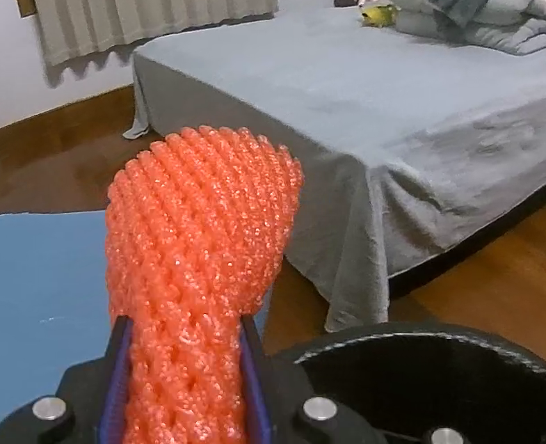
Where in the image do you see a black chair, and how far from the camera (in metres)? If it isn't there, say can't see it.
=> can't see it
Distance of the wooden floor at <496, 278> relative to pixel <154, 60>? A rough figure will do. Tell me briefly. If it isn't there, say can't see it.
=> It's about 1.59 metres.
